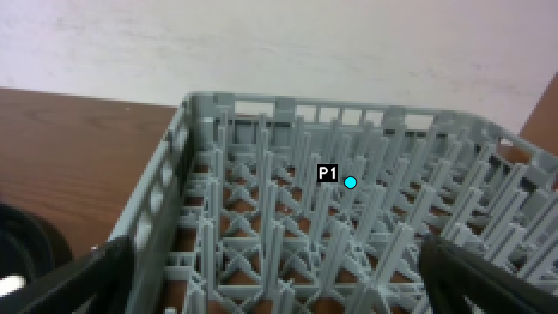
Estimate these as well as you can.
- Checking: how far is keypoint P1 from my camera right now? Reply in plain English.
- Looks like 34.8 centimeters.
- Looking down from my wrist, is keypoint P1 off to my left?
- Nope.
